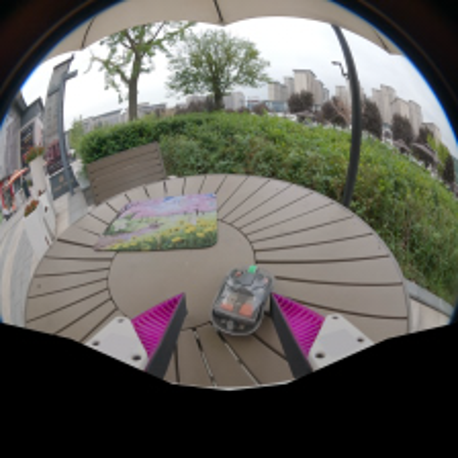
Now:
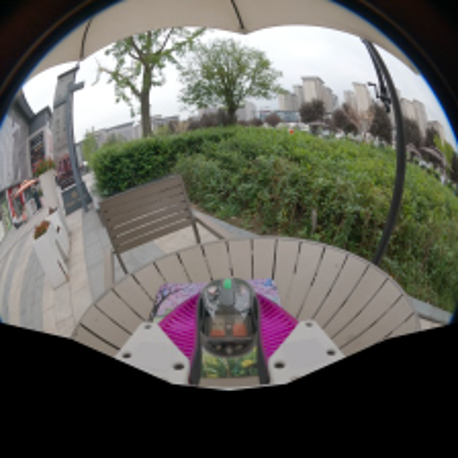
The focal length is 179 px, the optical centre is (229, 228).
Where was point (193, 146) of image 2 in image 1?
[176, 129]
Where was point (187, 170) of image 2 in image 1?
[168, 150]
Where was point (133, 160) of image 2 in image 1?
[119, 142]
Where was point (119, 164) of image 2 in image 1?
[105, 146]
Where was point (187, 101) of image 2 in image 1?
[174, 88]
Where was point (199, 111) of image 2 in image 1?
[186, 99]
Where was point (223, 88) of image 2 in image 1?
[211, 76]
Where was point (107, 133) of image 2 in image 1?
[94, 121]
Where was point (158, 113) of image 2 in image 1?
[146, 101]
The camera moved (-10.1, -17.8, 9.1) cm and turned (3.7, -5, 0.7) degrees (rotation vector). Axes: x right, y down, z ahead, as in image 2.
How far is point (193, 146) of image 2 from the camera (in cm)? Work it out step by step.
In image 1: (176, 129)
Lens distortion: too large to triangulate
Depth by eye ~ 348.7 cm
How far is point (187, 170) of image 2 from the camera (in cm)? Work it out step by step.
In image 1: (168, 150)
Lens distortion: too large to triangulate
Depth by eye ~ 262.4 cm
